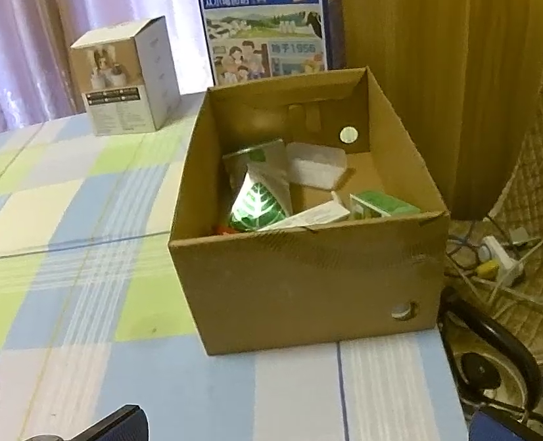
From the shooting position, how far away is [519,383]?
443 millimetres

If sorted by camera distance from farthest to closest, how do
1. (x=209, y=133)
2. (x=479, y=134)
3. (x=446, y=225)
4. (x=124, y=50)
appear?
(x=479, y=134)
(x=124, y=50)
(x=209, y=133)
(x=446, y=225)

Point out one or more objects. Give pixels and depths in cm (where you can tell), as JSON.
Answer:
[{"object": "green leaf-print packet", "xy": [255, 203], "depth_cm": 54.4}, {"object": "small white product box", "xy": [127, 78], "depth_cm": 79.3}, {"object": "open cardboard box", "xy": [311, 285], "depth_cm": 39.0}, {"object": "green carton", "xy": [383, 204]}, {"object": "blue milk case", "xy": [271, 16], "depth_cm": 76.5}, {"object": "clear plastic tub", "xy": [317, 165]}]

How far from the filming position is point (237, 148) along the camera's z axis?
680mm

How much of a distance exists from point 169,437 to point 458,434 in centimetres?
23.6

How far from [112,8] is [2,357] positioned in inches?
58.47

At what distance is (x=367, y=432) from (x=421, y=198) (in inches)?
8.28

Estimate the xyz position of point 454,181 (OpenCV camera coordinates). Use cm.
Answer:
(43.5, -10.1, 112.6)

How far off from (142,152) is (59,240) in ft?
0.739

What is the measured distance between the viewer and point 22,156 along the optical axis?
879mm

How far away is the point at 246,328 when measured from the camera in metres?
0.419

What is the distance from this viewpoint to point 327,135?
2.209 ft

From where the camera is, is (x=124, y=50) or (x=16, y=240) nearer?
(x=16, y=240)

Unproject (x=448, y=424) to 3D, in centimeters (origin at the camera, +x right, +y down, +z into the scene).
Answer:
(13.8, 15.8, 34.6)

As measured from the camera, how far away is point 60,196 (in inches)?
28.61

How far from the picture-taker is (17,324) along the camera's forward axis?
510 mm

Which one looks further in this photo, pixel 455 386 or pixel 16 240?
pixel 16 240

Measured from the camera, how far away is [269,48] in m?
0.803
